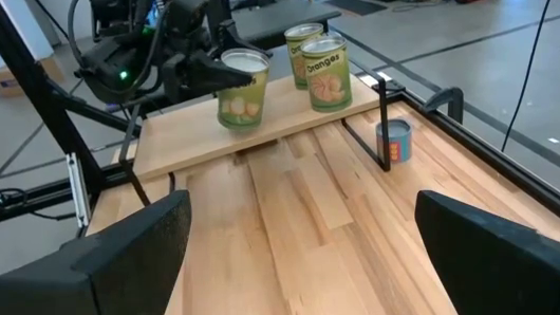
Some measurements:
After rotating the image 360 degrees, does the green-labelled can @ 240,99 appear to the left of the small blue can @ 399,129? Yes
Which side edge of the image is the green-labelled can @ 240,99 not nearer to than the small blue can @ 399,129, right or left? Right
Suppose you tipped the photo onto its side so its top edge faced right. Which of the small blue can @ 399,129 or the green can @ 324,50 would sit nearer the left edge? The small blue can
